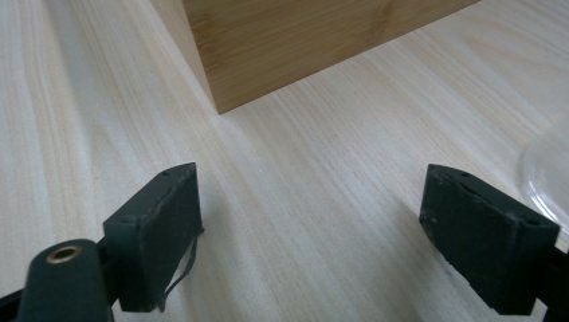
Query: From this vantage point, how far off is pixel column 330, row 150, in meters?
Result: Looks like 0.117 meters.
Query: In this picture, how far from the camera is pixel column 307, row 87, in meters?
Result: Roughly 0.133 meters.
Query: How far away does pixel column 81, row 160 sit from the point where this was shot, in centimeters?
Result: Somewhere near 11.6 centimeters.
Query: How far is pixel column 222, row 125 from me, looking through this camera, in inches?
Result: About 4.9 inches from the camera.
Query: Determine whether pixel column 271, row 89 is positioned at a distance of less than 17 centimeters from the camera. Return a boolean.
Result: True
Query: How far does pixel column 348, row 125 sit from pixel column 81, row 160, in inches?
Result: I'd say 4.3 inches.
